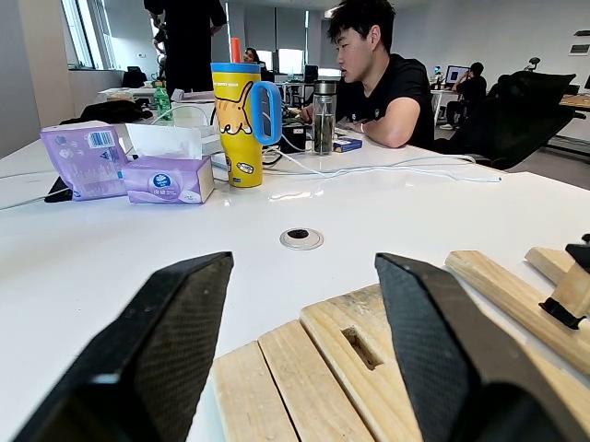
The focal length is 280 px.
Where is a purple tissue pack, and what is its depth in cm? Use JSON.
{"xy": [154, 180], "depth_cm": 44.4}
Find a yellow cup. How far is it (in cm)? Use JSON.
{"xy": [238, 87], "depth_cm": 45.8}
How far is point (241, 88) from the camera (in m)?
0.460
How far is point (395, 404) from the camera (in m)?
0.159
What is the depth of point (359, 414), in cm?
15.9
